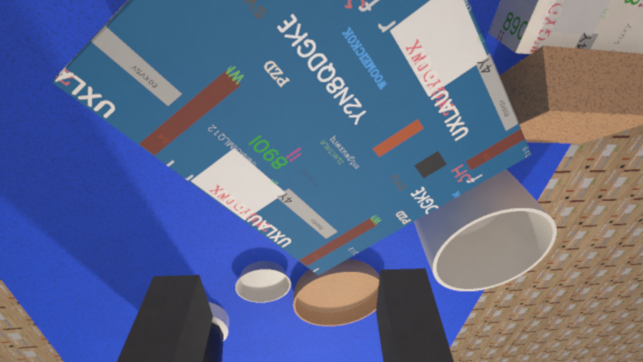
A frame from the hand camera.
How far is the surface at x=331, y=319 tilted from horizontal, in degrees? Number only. 84
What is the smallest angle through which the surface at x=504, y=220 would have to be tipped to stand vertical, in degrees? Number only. 3
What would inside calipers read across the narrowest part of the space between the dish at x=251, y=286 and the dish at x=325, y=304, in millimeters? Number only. 9
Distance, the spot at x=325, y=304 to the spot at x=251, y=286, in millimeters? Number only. 100
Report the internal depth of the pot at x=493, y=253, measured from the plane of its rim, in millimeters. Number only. 67
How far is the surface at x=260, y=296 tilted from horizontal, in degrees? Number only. 70
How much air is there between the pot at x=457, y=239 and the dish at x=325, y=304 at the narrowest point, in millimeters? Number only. 70
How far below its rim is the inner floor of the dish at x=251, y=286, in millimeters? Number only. 12
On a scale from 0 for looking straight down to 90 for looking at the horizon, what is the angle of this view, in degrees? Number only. 40
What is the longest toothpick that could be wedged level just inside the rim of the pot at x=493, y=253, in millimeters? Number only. 107
